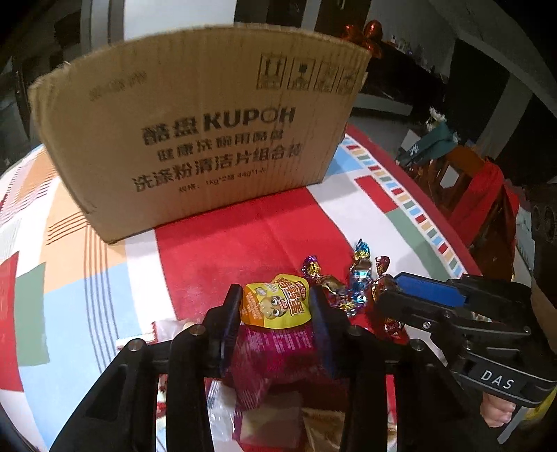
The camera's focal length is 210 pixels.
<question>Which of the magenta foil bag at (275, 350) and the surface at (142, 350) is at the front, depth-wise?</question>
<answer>surface at (142, 350)</answer>
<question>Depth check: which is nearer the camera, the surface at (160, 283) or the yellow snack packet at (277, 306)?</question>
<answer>yellow snack packet at (277, 306)</answer>
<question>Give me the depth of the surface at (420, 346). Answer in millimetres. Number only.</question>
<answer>62</answer>
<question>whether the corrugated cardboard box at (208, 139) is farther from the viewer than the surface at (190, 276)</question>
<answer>No</answer>
